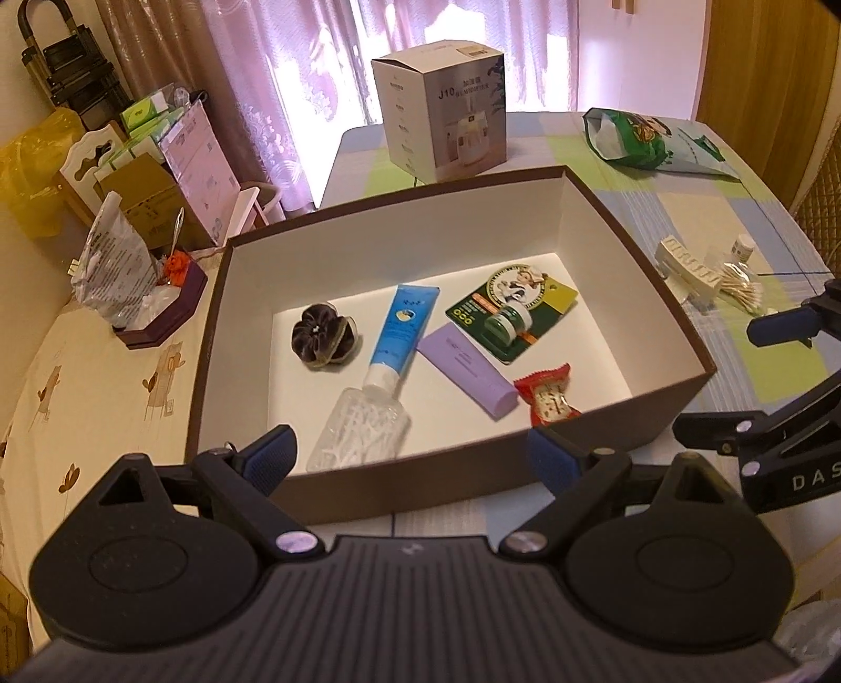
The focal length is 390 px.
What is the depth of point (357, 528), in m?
0.29
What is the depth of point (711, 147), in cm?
53.0
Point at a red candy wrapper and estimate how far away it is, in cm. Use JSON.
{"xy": [547, 401], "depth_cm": 30.0}
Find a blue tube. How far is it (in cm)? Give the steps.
Pixel: (402, 329)
Edge pixels: (382, 328), (417, 342)
Apparent size = √((417 - 382)² + (342 - 328)²) = 38 px
Real size ≈ 3.6 cm
Depth = focal length · real size / apparent size = 390 · 3.6 / 38 = 36.9 cm
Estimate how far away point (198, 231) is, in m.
1.02
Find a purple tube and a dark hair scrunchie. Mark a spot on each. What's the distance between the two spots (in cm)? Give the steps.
Purple tube: at (468, 365), depth ≈ 33.8 cm
Dark hair scrunchie: at (321, 339), depth ≈ 36.1 cm
Gap in the image plane ≈ 13.6 cm
Depth gap = 36.1 - 33.8 = 2.3 cm
Straight-line distance = √(gap in the image plane² + depth gap²) = √(13.6² + 2.3²) = 13.8 cm
